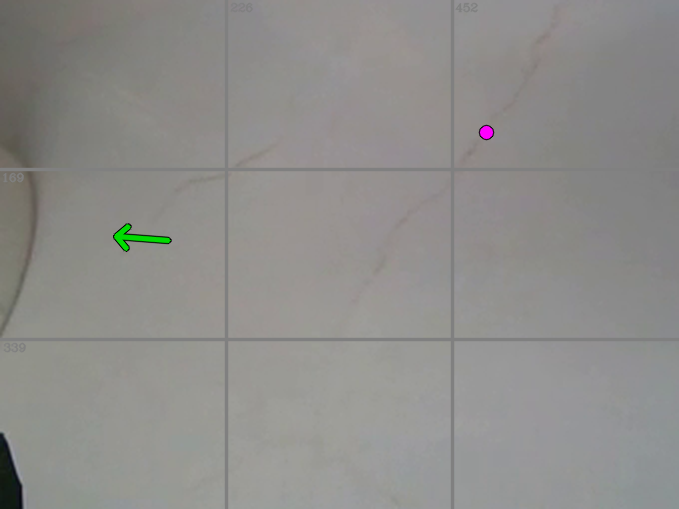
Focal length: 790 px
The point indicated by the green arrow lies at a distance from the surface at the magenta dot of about 241 millimeters.
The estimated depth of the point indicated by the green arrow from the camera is 469 millimeters.
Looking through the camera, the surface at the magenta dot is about 332 millimeters away.
